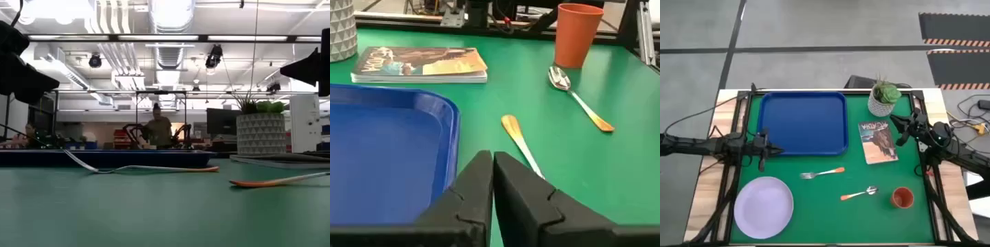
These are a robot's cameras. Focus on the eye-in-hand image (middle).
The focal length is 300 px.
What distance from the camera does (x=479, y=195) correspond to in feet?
0.24

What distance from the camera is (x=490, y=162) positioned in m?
0.10

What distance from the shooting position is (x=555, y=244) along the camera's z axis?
2.20 inches

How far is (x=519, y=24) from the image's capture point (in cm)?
86.9

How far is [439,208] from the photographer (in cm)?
6.4

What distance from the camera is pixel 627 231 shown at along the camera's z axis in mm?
37

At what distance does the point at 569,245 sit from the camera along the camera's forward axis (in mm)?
51

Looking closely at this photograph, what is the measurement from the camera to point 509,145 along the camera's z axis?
418mm

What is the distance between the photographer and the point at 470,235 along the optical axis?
0.04 metres

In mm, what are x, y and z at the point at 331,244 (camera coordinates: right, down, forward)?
(-19, 14, 34)
